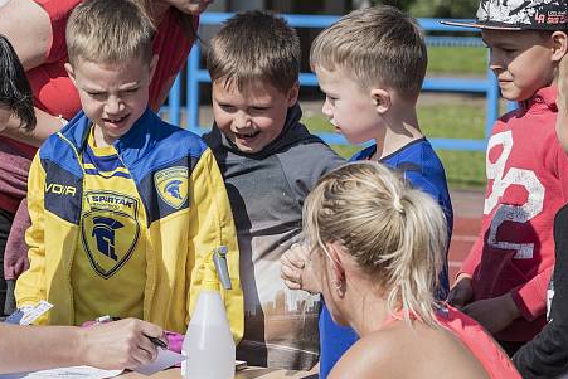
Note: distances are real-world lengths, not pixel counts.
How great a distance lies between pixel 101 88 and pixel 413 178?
0.86 metres

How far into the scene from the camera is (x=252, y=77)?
4.13 metres

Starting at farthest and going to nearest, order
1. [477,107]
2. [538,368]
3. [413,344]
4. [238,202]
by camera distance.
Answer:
[477,107]
[238,202]
[538,368]
[413,344]

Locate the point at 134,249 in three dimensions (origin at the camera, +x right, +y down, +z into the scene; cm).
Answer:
(-40, 16, 400)

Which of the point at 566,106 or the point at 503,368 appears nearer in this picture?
the point at 503,368

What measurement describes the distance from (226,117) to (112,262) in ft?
1.76

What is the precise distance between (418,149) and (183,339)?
0.78 metres

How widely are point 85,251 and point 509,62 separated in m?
1.28

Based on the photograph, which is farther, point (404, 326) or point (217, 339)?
point (217, 339)

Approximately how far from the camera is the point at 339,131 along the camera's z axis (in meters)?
4.07

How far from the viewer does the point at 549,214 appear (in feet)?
13.2

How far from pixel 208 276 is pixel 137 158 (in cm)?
37

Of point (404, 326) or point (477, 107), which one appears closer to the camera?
point (404, 326)

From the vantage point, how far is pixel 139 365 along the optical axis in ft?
11.5

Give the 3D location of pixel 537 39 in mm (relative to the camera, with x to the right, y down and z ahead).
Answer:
(699, -415, 4230)

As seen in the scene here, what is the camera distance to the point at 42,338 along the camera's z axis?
3367mm

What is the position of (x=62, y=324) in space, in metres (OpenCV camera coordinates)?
(-0.58, 0.36, 3.98)

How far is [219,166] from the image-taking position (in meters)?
4.29

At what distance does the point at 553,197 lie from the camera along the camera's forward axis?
13.3 feet

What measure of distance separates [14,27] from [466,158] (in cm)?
1210

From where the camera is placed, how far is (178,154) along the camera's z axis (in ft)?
13.1

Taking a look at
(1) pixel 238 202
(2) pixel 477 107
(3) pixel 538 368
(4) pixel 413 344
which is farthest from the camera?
(2) pixel 477 107

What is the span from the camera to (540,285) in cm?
392
